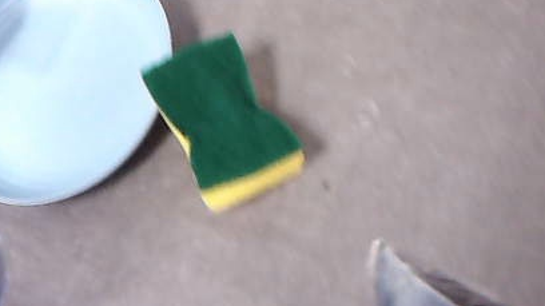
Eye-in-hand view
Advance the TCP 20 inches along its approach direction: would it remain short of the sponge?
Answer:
no
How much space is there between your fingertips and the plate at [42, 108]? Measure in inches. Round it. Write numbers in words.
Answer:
fifteen inches
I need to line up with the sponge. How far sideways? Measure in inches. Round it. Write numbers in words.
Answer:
right: one inch
